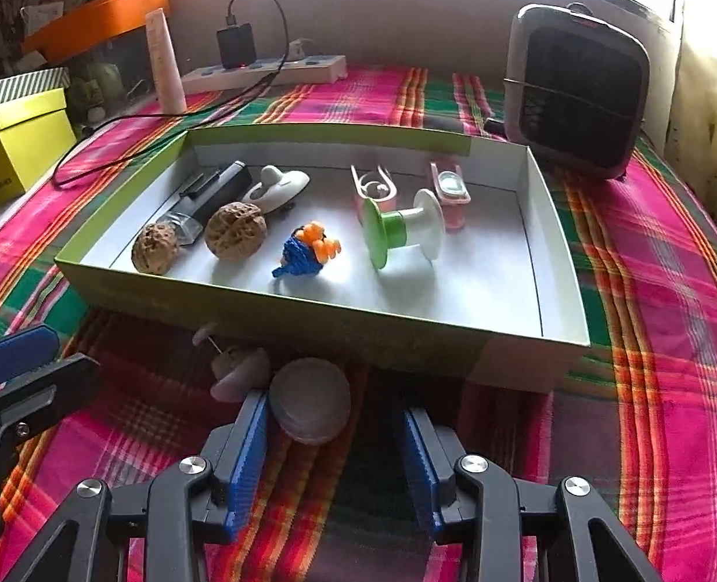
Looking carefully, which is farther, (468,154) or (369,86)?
(369,86)

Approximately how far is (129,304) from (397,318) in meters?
0.129

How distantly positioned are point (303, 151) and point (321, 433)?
188 mm

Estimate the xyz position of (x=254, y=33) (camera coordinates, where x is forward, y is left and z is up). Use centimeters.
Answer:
(48.4, 16.8, 45.1)

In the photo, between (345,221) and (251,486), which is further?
(345,221)

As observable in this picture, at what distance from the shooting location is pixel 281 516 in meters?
0.099

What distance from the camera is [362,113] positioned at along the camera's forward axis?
1.006 ft

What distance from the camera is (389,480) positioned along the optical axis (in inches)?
4.27

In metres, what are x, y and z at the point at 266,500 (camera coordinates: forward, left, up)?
(0.102, 0.030, -0.071)

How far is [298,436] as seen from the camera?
10.9 centimetres

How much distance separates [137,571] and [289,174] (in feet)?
0.667

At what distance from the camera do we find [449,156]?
0.685 ft

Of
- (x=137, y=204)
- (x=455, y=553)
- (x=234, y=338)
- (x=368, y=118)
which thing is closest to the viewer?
(x=455, y=553)

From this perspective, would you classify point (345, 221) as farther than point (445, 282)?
Yes

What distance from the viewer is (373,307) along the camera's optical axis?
0.510 feet

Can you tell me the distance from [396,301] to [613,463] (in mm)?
120

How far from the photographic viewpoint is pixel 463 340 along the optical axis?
109mm

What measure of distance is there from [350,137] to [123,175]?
0.214 meters

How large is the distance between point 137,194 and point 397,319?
0.608ft

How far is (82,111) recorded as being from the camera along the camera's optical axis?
16.35 inches

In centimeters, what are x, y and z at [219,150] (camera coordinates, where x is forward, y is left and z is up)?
(23.8, 10.2, 10.7)

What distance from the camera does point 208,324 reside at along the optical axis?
14.0cm

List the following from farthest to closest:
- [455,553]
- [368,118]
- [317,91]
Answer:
[317,91]
[368,118]
[455,553]
